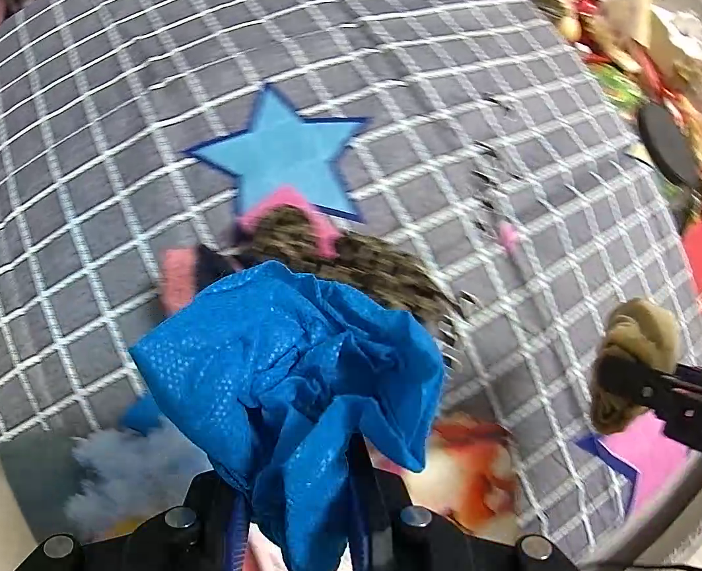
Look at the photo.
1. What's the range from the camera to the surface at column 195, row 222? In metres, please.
0.255 metres.
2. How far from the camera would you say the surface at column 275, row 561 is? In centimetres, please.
16.6 centimetres.
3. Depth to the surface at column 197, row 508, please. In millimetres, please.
71 millimetres.
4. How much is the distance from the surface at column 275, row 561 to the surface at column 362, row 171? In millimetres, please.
251 millimetres.
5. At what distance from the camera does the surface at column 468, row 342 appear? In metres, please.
0.271 metres.
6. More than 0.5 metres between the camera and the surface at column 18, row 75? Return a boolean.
False
